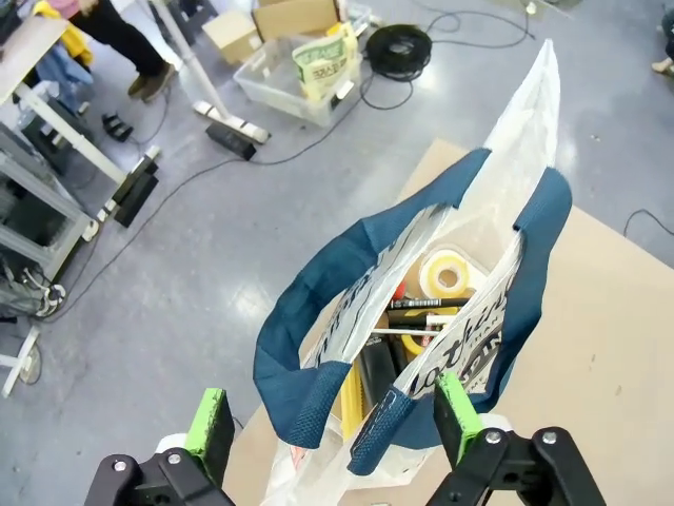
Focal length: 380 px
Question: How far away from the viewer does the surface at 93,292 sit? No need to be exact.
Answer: The camera is 147 centimetres from the surface at 93,292.

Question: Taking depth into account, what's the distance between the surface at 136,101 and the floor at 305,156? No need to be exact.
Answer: They're about 118 centimetres apart.

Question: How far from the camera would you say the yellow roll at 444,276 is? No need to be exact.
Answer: Approximately 40 centimetres.

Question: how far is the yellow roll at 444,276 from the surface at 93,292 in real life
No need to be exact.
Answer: Just about 159 centimetres.

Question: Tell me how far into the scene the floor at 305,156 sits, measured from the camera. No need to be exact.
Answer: Maybe 147 centimetres.

